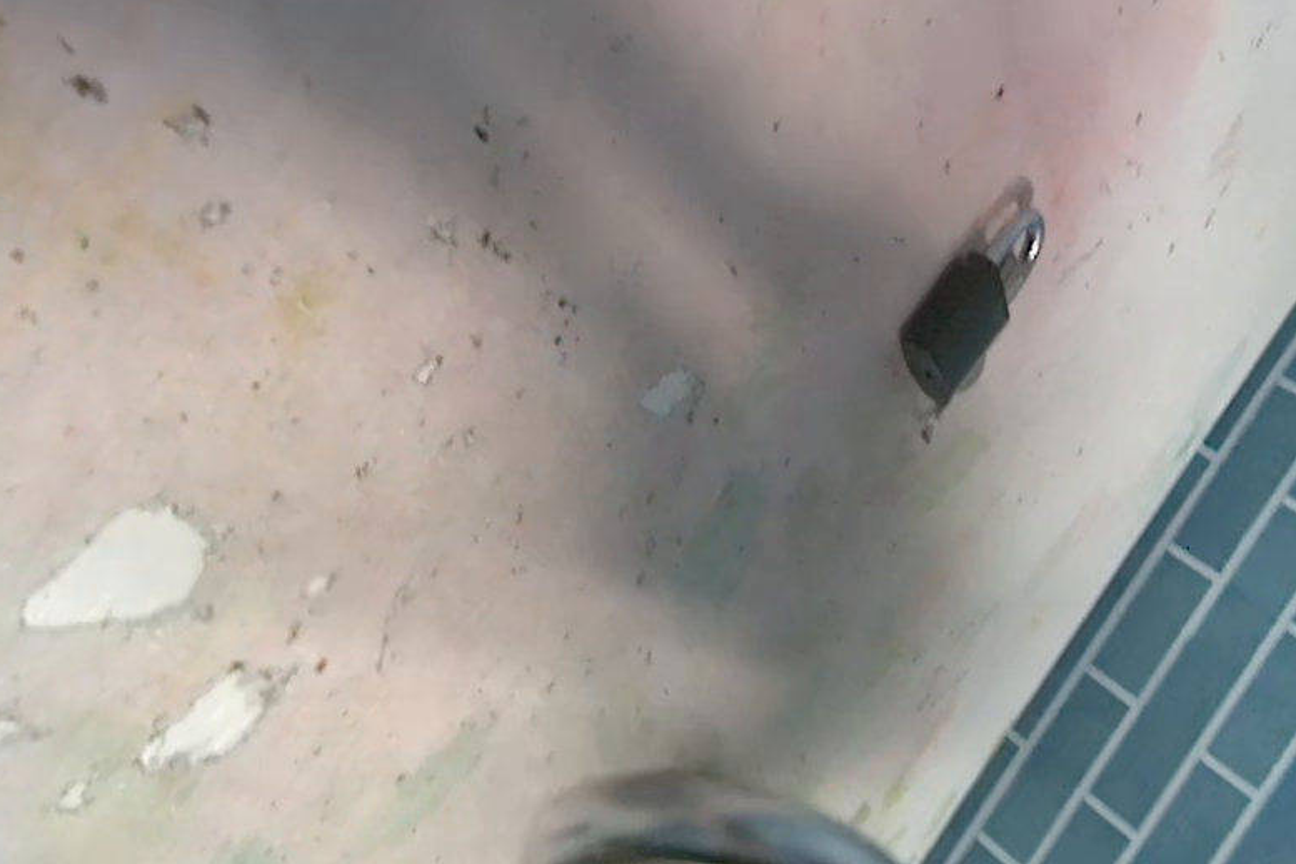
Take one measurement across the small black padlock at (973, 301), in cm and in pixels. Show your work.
Physical span ≈ 5.6 cm
Endpoints: (915, 384), (1038, 209)
Apparent span = √((1038 - 915)² + (384 - 209)²) = 214 px
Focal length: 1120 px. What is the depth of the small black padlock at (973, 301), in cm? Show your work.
Depth = focal length × physical span / apparent span = 1120 × 5.6 / 214 = 29.3 cm
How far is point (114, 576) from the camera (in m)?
0.144
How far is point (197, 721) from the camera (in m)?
0.167
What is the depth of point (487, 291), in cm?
16.8
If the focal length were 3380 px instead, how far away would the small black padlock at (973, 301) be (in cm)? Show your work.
Depth = focal length × physical span / apparent span = 3380 × 5.6 / 214 = 88.4 cm
